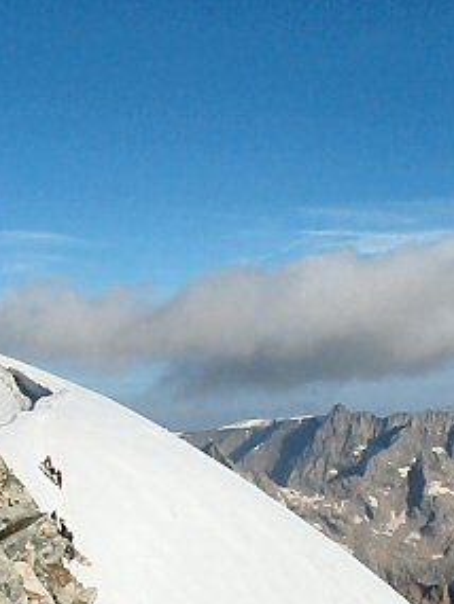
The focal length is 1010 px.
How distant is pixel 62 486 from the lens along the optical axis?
4092 centimetres

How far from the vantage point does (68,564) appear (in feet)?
108

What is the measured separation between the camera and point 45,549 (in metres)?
24.1

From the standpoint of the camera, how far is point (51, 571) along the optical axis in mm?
24640
